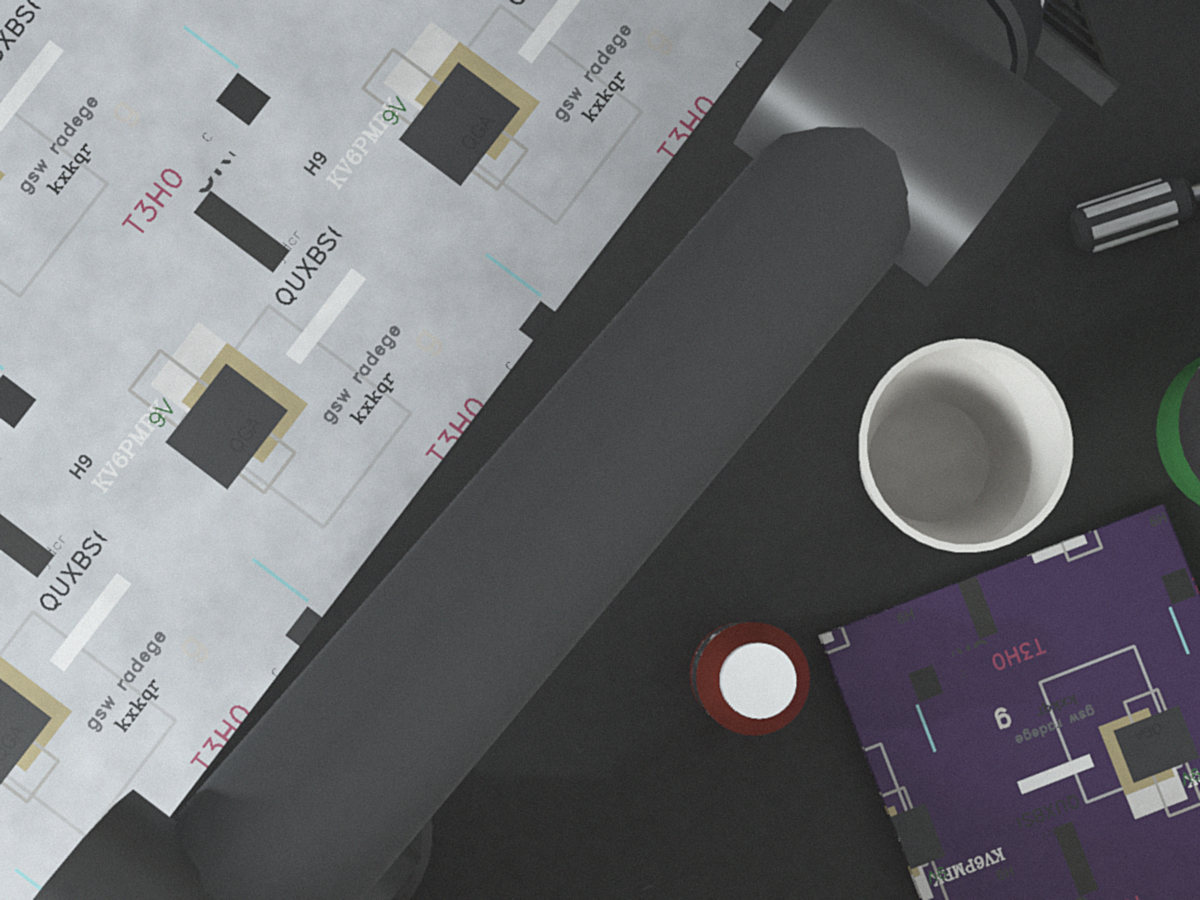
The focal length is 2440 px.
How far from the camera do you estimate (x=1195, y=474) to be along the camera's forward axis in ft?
3.420

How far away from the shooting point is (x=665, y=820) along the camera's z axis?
1072 millimetres

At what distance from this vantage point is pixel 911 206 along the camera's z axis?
75.0cm

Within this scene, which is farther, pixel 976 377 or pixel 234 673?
pixel 234 673

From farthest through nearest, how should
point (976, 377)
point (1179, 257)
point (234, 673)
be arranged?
point (234, 673), point (1179, 257), point (976, 377)

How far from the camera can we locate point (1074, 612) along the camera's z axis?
3.503 feet

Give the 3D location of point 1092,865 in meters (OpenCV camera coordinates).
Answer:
(0.214, 0.181, 1.061)

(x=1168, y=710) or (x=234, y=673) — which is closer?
(x=1168, y=710)

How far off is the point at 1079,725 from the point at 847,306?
382 mm

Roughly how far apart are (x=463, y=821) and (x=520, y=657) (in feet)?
1.312

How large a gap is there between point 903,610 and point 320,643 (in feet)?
0.842

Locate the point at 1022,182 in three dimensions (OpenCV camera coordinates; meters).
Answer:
(0.189, -0.120, 1.092)

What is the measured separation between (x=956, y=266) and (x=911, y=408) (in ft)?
0.221

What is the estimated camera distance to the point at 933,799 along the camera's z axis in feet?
3.483

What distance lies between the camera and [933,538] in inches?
38.37

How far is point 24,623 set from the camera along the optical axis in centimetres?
171.9

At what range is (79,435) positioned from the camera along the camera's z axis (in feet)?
5.670
